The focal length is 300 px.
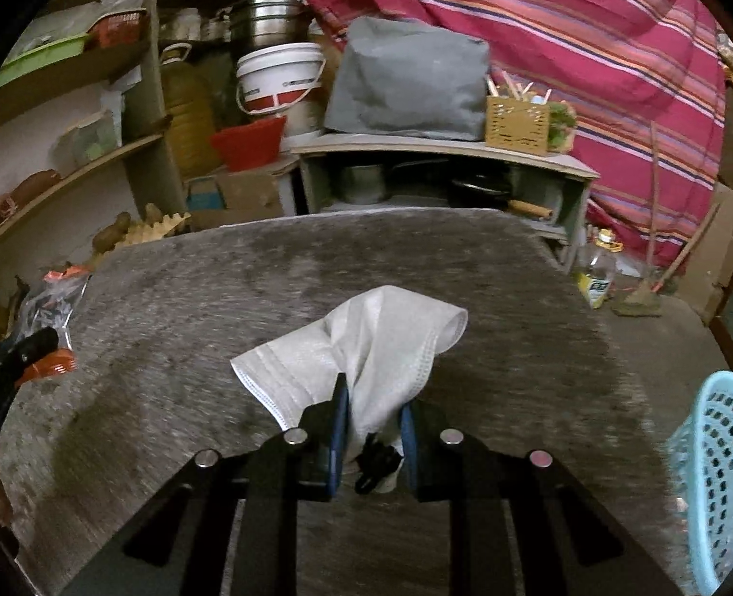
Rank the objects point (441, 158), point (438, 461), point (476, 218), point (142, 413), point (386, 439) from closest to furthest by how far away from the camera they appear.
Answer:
point (438, 461), point (386, 439), point (142, 413), point (476, 218), point (441, 158)

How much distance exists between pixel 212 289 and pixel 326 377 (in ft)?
0.777

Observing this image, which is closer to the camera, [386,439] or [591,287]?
[386,439]

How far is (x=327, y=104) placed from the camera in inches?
33.16

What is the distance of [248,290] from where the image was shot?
0.945ft

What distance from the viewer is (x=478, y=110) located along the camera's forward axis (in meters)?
0.584

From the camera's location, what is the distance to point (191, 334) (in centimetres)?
24.5

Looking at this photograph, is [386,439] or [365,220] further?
[365,220]

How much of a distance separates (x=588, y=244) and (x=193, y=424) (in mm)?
1141

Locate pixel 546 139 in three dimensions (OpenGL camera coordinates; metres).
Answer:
(0.416, 0.373, -0.523)

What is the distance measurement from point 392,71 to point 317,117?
0.339 meters

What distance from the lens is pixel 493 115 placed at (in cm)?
54.5

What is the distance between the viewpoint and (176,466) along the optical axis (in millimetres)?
144

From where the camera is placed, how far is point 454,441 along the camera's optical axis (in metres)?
0.070

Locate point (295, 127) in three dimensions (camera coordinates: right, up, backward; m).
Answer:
(-0.229, 0.545, -0.818)

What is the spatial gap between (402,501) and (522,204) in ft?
2.182

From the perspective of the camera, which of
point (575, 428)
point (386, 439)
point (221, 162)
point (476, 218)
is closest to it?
point (386, 439)

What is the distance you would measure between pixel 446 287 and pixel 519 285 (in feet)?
0.239

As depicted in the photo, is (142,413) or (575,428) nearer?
(575,428)

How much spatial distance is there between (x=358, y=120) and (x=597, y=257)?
0.897m

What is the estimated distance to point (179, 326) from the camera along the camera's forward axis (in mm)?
254

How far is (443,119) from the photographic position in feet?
2.045

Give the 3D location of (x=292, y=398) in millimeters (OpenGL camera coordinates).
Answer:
(-32, -43, -119)
